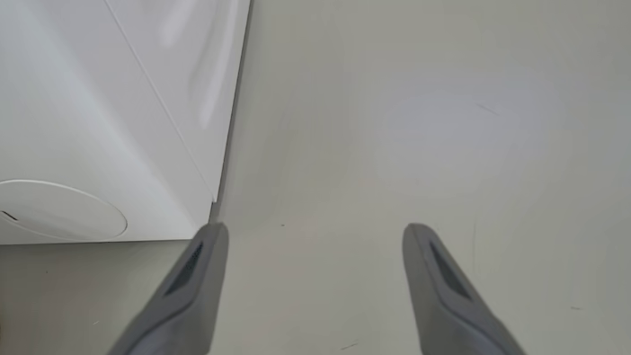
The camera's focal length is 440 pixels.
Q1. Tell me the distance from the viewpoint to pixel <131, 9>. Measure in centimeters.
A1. In this image, the depth of pixel <131, 9> is roughly 26.3cm.

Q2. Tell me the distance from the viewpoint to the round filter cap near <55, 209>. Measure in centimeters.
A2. In this image, the depth of the round filter cap near <55, 209> is roughly 34.2cm.

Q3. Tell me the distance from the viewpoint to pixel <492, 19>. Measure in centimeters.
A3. In this image, the depth of pixel <492, 19> is roughly 52.2cm.

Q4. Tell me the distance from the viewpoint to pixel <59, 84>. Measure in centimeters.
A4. In this image, the depth of pixel <59, 84> is roughly 22.0cm.

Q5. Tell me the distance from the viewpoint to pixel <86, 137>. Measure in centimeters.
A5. In this image, the depth of pixel <86, 137> is roughly 26.0cm.

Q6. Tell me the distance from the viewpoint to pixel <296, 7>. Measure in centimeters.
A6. In this image, the depth of pixel <296, 7> is roughly 58.0cm.

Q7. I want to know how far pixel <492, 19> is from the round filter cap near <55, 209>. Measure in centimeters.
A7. Pixel <492, 19> and the round filter cap near <55, 209> sit about 49.3cm from each other.

